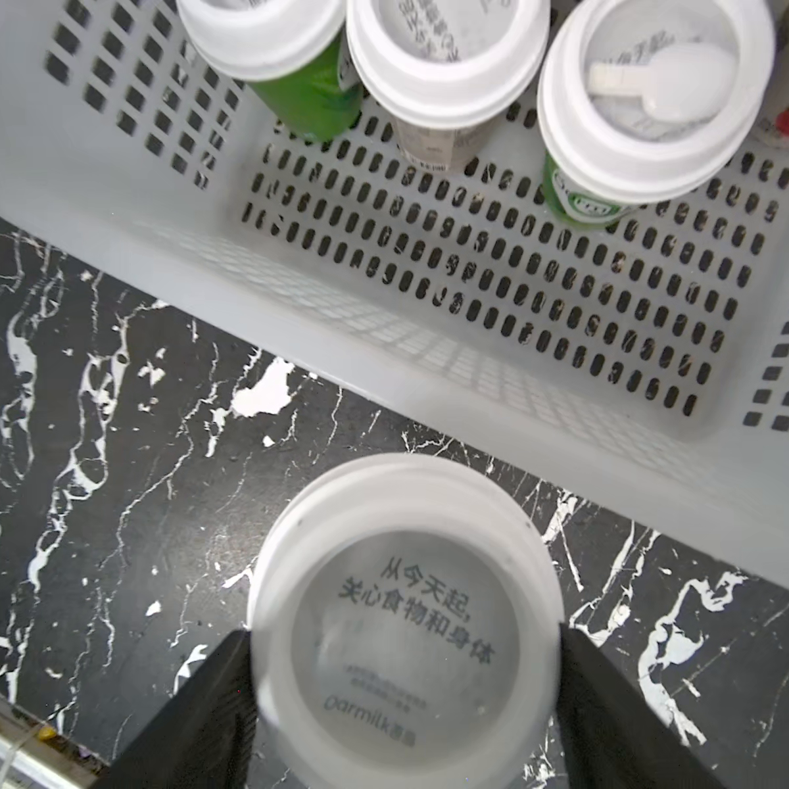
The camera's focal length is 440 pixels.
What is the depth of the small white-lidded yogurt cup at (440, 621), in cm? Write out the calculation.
Physical span: about 6.6 cm
Endpoints: (247, 621), (561, 621)
Span in pixels = 561 - 247 = 314 px
Depth = focal length * physical span / span in pixels = 440 * 6.6 / 314 = 9.2 cm
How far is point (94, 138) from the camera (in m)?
0.178
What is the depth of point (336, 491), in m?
0.096
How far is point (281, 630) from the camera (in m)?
0.092
